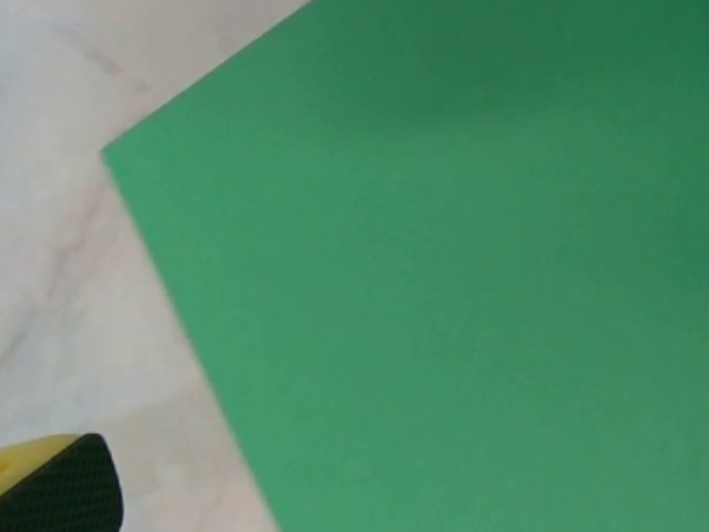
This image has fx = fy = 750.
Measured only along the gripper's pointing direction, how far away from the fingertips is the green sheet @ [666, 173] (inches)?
Around 1.0in.
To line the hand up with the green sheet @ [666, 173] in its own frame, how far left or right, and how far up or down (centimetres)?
Right 2.6cm, then up 3.0cm.
